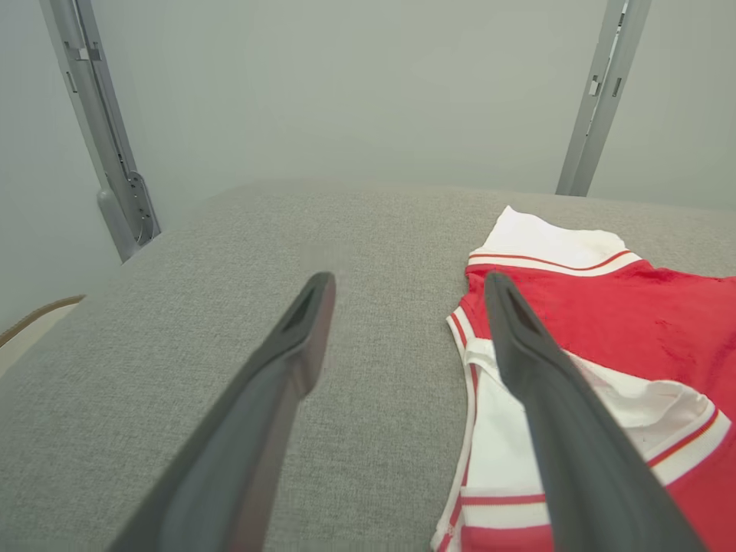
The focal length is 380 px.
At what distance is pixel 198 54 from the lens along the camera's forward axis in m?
0.73

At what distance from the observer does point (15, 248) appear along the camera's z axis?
58.3 centimetres

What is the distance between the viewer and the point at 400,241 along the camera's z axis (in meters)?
0.37

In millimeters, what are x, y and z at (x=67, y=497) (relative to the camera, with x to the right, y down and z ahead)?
(-154, 114, 197)

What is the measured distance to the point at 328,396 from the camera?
0.23 metres

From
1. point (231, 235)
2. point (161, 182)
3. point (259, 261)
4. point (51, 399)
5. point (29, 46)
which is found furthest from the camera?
point (161, 182)

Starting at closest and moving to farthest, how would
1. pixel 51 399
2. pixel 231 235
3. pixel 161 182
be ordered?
pixel 51 399, pixel 231 235, pixel 161 182

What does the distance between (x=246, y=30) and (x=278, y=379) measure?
820 millimetres

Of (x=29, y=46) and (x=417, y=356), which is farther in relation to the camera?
(x=29, y=46)

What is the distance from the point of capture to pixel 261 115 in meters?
0.79

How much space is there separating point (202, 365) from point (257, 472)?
21.3cm

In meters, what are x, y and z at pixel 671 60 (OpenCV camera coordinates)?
(0.570, -0.406, 0.626)

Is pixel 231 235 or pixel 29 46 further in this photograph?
pixel 29 46

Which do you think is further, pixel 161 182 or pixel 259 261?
pixel 161 182

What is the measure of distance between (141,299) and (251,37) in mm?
616

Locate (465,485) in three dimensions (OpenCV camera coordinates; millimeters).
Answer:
(50, 107, 188)

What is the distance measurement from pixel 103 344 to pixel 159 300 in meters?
0.05

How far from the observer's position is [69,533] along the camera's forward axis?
0.611 feet

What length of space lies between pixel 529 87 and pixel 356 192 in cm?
46.7

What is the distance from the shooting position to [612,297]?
0.945 feet

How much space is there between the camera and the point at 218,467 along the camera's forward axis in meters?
0.06

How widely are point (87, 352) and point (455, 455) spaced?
25.8 cm

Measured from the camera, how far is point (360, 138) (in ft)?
2.59
